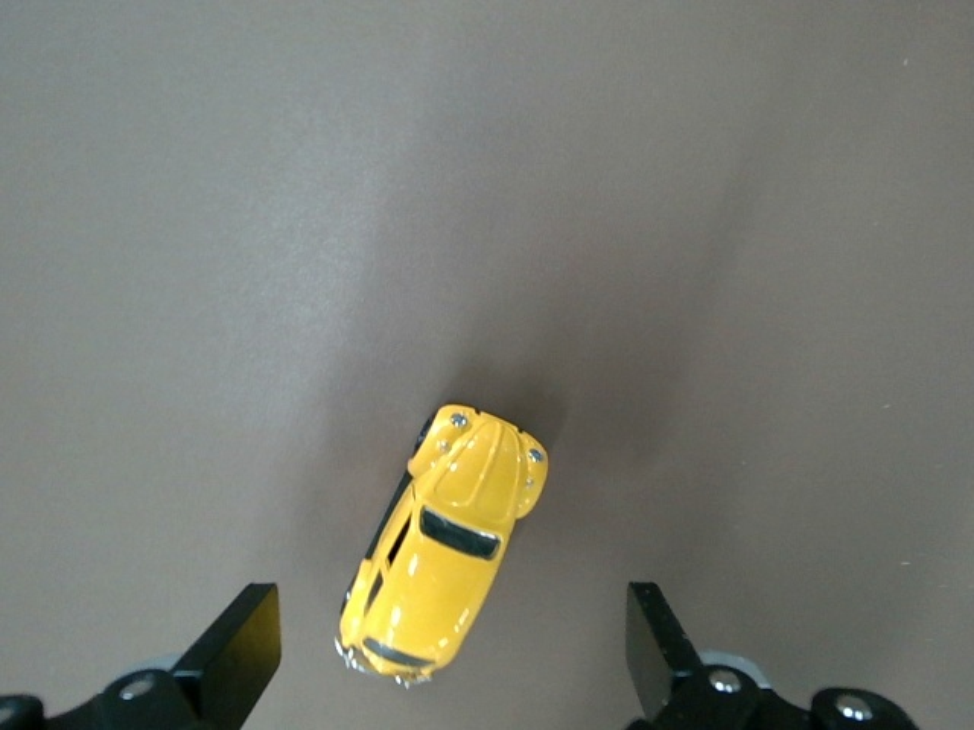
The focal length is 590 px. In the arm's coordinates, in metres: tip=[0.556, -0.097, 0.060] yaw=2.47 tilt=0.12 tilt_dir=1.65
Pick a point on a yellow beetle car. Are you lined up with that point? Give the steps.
Yellow beetle car: at (475, 475)
Going straight down, the gripper lands at: (452, 536)
Gap right in the picture ≈ 0.009 m
Gap up in the picture ≈ 0.019 m
Picture right, in the arm's axes = (cos(yaw), sin(yaw)) = (cos(2.47), sin(2.47)) = (-0.783, 0.622)
Picture up, in the arm's axes = (-sin(yaw), cos(yaw)) = (-0.622, -0.783)
Move = gap right × picture right + gap up × picture up = 0.009 × (-0.783, 0.622) + 0.019 × (-0.622, -0.783) = (-0.019, -0.009) m
New position = tip + move = (0.556, -0.097) + (-0.019, -0.009) = (0.537, -0.106) m
Distance to move = √((-0.019)² + (-0.009)²) = 0.021 m
Lined up (within 0.02 m)? 0.021 ≥ 0.02, so no
